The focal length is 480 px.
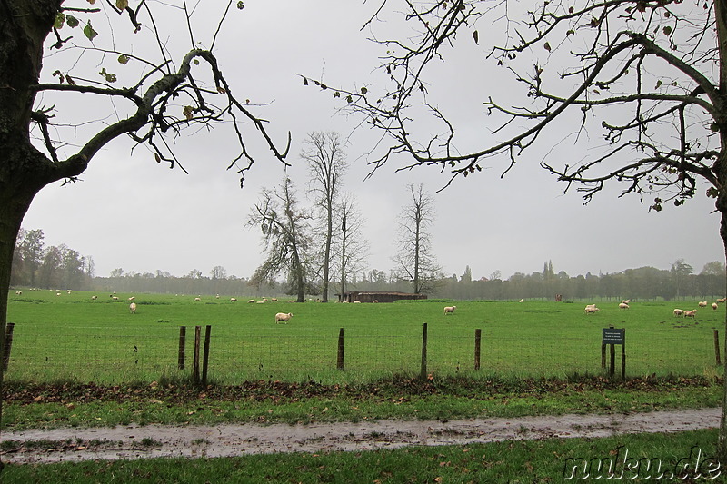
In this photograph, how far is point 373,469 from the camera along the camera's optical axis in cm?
556

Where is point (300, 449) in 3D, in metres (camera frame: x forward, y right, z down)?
(6.48, -0.86, 2.82)

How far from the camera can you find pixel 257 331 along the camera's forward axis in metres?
25.5

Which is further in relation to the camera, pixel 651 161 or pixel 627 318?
pixel 627 318

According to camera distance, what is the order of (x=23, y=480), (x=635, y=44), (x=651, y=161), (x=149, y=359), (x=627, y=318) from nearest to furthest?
(x=23, y=480) → (x=635, y=44) → (x=651, y=161) → (x=149, y=359) → (x=627, y=318)

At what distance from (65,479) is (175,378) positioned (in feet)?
17.9

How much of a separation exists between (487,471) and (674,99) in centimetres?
547

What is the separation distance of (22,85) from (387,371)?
9.77m

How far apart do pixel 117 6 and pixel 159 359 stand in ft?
43.8

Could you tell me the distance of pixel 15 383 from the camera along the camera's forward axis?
386 inches

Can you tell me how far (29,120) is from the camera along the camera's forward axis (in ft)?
14.3

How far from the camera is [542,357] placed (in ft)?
57.7

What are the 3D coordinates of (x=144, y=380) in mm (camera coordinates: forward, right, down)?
(10508, -4821, 3047)

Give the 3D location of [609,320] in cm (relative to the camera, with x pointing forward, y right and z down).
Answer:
(3481, 1797, 571)

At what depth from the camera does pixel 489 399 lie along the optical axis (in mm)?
9820

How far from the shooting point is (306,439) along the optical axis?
6.95 meters

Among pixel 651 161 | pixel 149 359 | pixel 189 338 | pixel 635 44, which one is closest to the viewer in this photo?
pixel 635 44

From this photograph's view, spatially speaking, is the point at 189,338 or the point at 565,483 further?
the point at 189,338

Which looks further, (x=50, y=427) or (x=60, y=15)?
(x=50, y=427)

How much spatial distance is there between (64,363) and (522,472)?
13.8m

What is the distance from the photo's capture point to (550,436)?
722cm

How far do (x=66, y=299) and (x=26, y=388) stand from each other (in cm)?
5100

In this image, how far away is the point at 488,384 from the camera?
10938 mm
